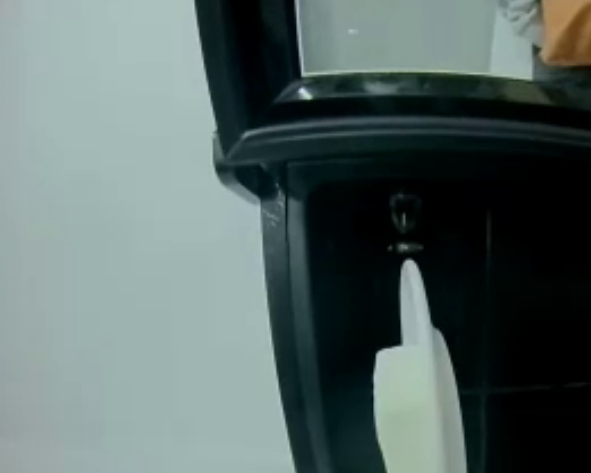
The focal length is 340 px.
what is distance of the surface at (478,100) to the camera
16.9cm
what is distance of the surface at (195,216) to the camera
81.1cm
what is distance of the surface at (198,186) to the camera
81.0cm
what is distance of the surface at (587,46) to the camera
41.2cm
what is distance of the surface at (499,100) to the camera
16.6cm
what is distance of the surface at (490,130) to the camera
16.6cm
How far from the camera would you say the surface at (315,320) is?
26.2cm
